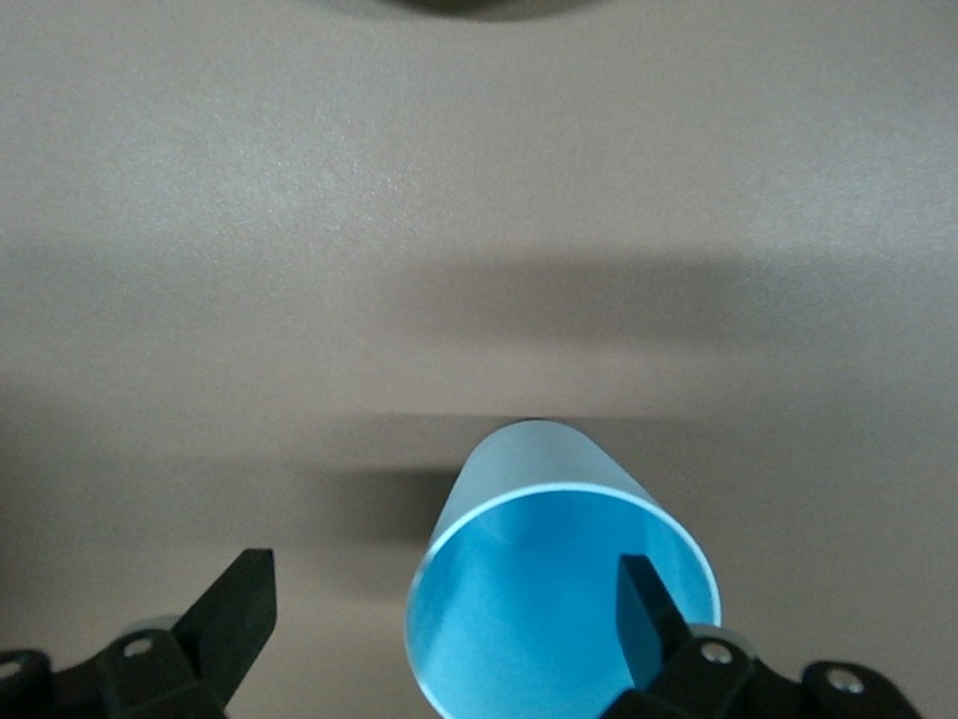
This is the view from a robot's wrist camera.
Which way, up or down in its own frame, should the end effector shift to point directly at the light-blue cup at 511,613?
Down.
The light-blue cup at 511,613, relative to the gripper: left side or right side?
Right.
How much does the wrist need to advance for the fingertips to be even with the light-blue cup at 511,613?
Roughly 24 millimeters.
